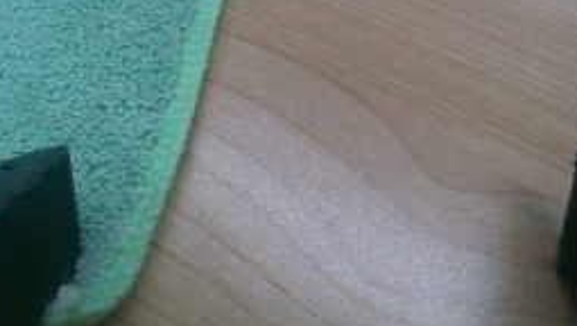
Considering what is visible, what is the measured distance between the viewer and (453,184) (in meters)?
0.105

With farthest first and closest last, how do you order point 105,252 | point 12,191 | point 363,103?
point 363,103 > point 105,252 > point 12,191

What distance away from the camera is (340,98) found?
11.1 centimetres

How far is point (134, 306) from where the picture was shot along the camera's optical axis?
95 mm

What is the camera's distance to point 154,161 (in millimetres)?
94

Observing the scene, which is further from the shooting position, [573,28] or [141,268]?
[573,28]

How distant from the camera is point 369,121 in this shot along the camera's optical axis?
0.360ft

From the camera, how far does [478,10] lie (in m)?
0.120

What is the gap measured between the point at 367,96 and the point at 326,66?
0.039 ft

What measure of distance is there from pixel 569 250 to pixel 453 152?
0.028 meters

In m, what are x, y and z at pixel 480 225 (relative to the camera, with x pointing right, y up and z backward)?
(0.039, -0.013, -0.102)

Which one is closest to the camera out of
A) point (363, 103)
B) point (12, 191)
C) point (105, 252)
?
point (12, 191)

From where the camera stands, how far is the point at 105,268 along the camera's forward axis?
0.292 ft

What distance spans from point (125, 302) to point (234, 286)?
0.021 meters

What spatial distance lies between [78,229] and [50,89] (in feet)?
0.103

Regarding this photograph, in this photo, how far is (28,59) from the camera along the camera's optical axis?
99mm

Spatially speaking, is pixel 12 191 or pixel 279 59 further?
pixel 279 59

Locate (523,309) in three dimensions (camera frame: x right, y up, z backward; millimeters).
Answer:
(45, -28, -96)

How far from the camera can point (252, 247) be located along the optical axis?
0.326ft

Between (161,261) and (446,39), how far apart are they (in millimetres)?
82

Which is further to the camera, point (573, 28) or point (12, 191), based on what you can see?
point (573, 28)

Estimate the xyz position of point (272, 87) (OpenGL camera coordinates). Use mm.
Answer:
(-4, 17, -112)

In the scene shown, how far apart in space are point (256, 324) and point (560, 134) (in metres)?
0.077
